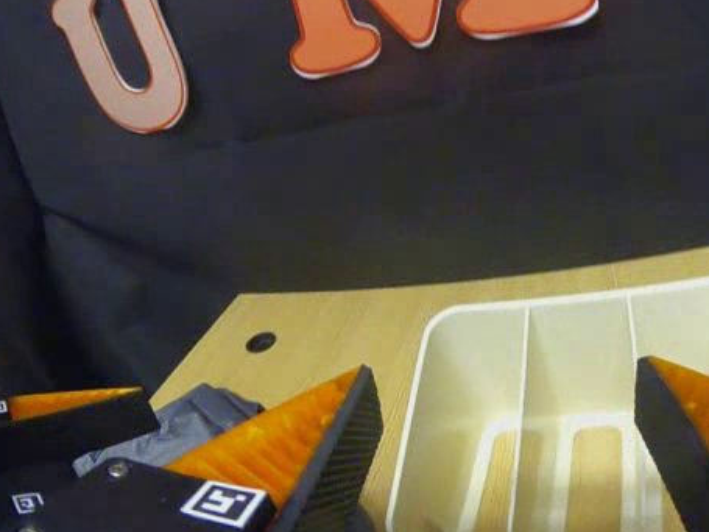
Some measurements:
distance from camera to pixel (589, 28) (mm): 383
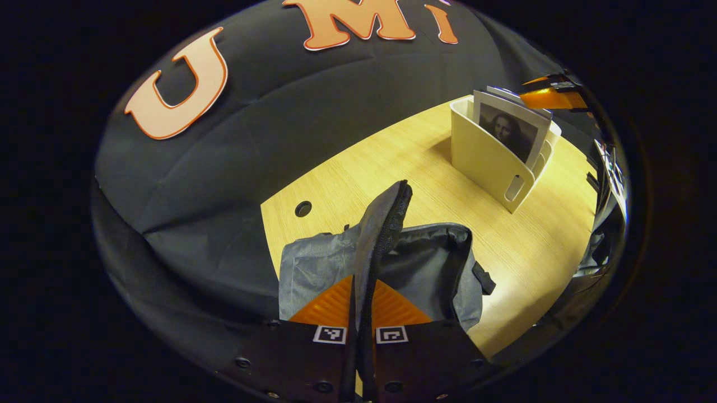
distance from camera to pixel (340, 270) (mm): 333
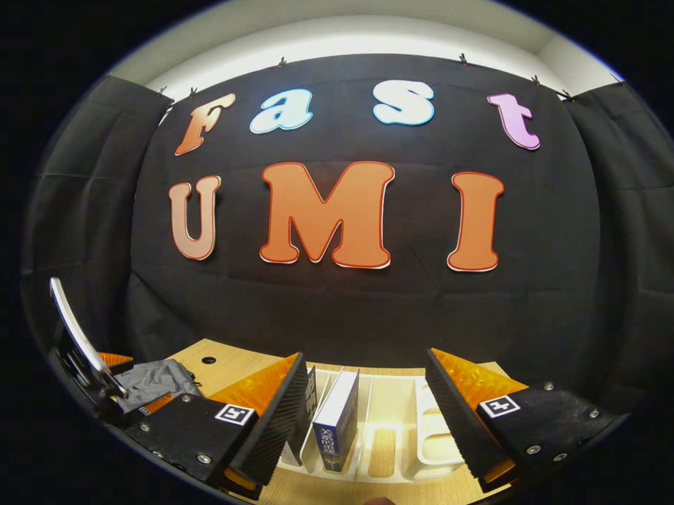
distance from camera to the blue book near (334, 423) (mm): 198
